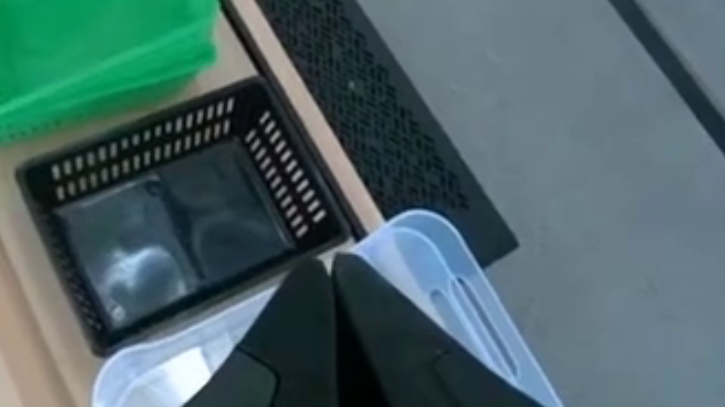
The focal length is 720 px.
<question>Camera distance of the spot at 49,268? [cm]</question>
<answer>~39.6 cm</answer>
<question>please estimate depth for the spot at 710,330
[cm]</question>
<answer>~166.4 cm</answer>
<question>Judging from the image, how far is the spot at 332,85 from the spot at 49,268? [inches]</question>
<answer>~21.0 in</answer>
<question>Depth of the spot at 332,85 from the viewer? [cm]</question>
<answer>~87.5 cm</answer>
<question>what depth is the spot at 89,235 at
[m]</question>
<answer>~0.413 m</answer>
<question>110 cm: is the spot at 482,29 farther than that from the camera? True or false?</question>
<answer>True</answer>
